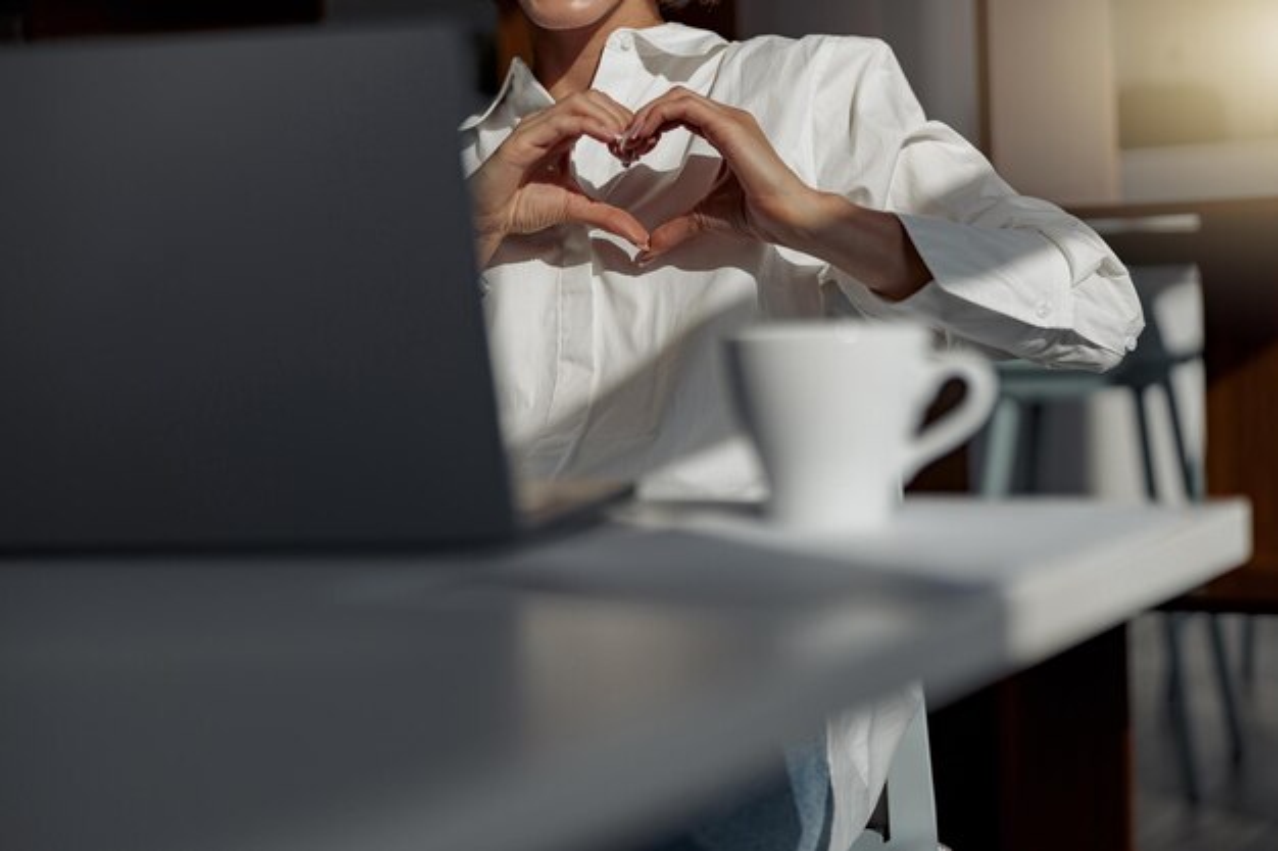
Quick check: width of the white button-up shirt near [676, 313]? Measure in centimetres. 57.3 centimetres
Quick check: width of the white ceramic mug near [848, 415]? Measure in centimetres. 11.3 centimetres
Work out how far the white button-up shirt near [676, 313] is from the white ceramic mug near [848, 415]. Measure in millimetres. 764 millimetres
